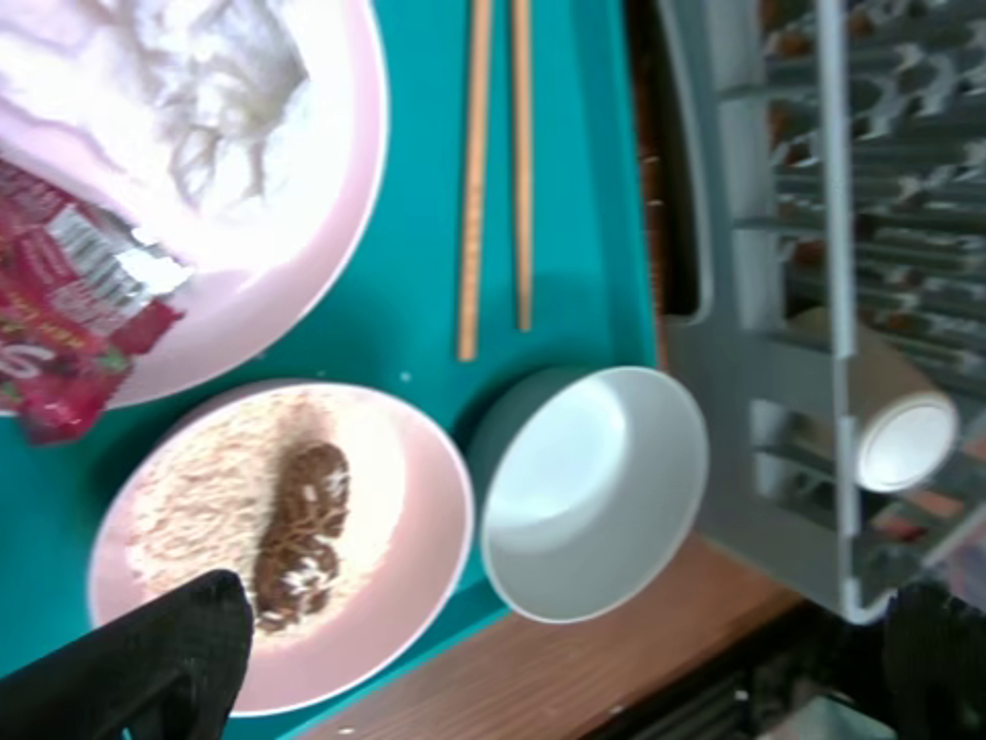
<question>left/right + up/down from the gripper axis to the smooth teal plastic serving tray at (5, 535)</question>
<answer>left 18.1 cm, down 6.8 cm</answer>
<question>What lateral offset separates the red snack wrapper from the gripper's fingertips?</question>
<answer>left 14.2 cm</answer>
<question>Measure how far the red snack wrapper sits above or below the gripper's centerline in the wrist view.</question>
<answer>up 1.4 cm</answer>
